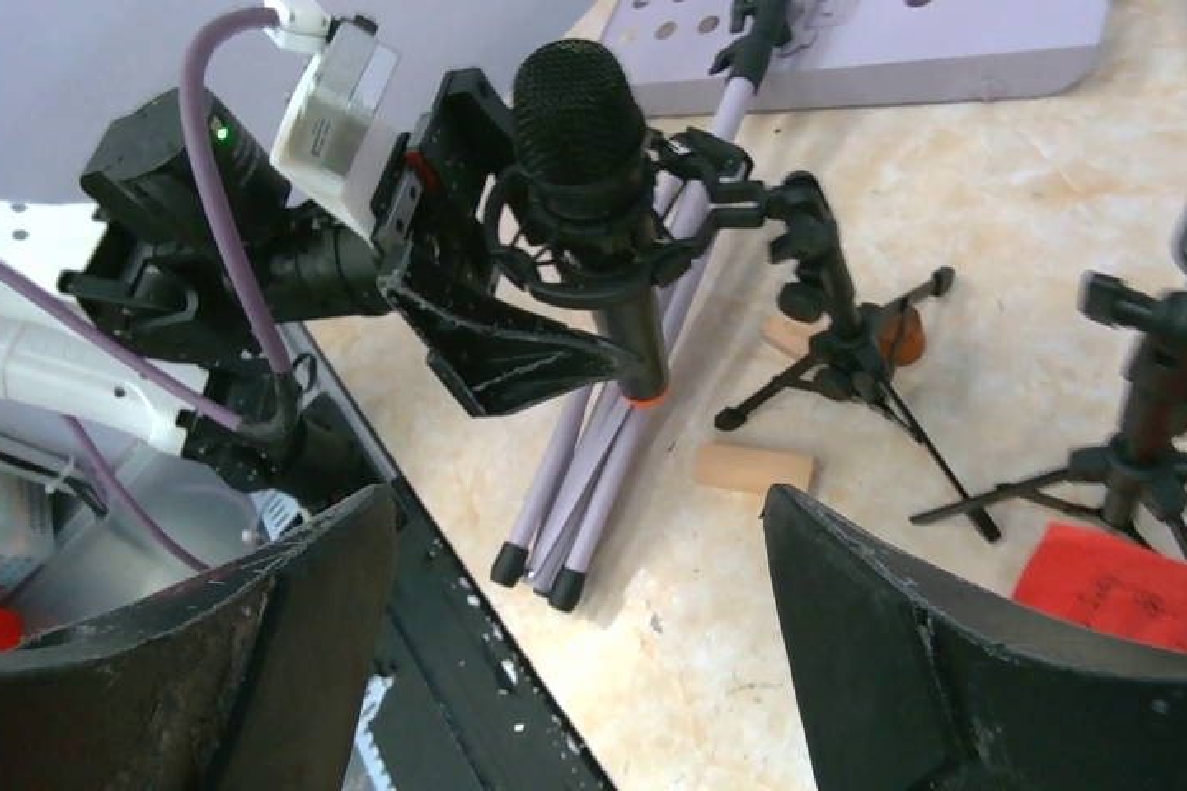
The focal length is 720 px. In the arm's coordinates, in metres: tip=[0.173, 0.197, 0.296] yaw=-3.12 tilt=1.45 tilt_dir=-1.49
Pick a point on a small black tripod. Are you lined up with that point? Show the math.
Small black tripod: pixel (1140, 465)
Where the gripper would land, going straight down: (840, 708)
Error right in the image ≈ 0.142 m
Error up in the image ≈ 0.060 m
Image right, in the arm's axes = (cos(yaw), sin(yaw)) = (cos(-3.12), sin(-3.12)) = (-1.000, -0.022)
Image up, in the arm's axes = (-sin(yaw), cos(yaw)) = (0.022, -1.000)
Move = error right × image right + error up × image up = 0.142 × (-1.000, -0.022) + 0.060 × (0.022, -1.000) = (-0.141, -0.063) m
New position = tip + move = (0.173, 0.197) + (-0.141, -0.063) = (0.032, 0.134) m
Distance to move = √((-0.141)² + (-0.063)²) = 0.154 m
Lined up (within 0.02 m)? 0.154 ≥ 0.02, so no
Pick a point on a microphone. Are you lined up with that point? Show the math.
Microphone: pixel (586, 165)
Where the gripper would land, going straight down: (840, 708)
Error right in the image ≈ -0.014 m
Error up in the image ≈ 0.143 m
Image right, in the arm's axes = (cos(yaw), sin(yaw)) = (cos(-3.12), sin(-3.12)) = (-1.000, -0.022)
Image up, in the arm's axes = (-sin(yaw), cos(yaw)) = (0.022, -1.000)
Move = error right × image right + error up × image up = -0.014 × (-1.000, -0.022) + 0.143 × (0.022, -1.000) = (0.017, -0.143) m
New position = tip + move = (0.173, 0.197) + (0.017, -0.143) = (0.190, 0.054) m
Distance to move = √(0.017² + (-0.143)²) = 0.144 m
Lined up (within 0.02 m)? 0.144 ≥ 0.02, so no
